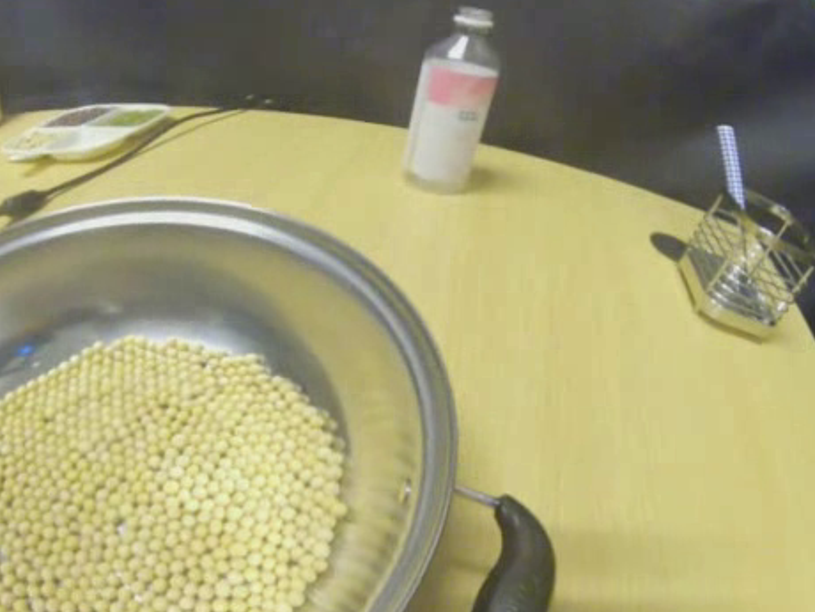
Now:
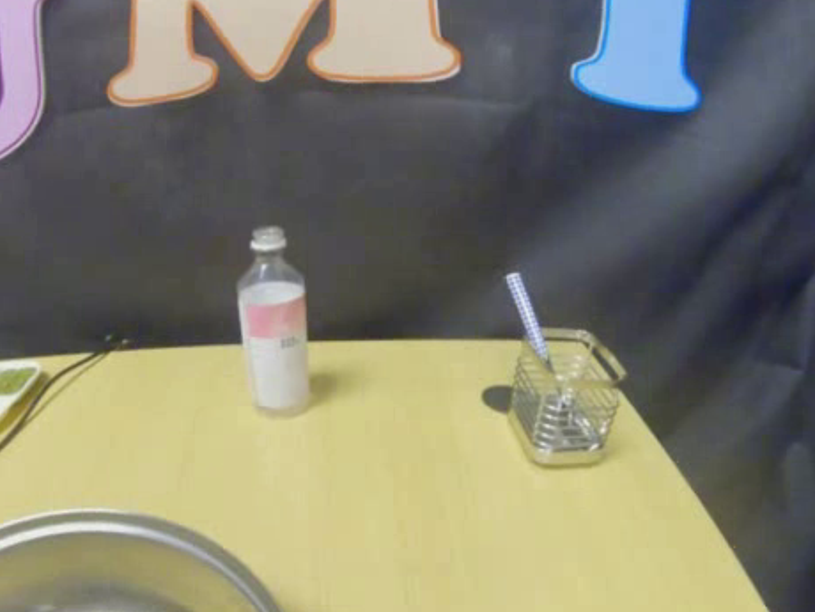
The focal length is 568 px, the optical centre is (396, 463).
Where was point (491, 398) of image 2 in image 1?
[661, 243]
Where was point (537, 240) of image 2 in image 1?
[740, 120]
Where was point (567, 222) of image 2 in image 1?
[774, 116]
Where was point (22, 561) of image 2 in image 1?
[104, 249]
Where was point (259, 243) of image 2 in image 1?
[464, 18]
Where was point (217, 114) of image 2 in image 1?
out of view
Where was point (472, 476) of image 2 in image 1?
[632, 306]
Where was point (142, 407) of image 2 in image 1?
[278, 165]
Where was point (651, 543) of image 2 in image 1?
[799, 434]
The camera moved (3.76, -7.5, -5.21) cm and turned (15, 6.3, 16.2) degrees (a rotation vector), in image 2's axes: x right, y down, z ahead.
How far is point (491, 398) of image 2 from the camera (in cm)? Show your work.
Same point in image 1: (661, 243)
Lens distortion: too large to triangulate
Depth by eye ≈ 57.3 cm
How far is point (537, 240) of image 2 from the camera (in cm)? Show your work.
Same point in image 1: (740, 120)
Lens distortion: too large to triangulate
Depth by eye ≈ 60.8 cm
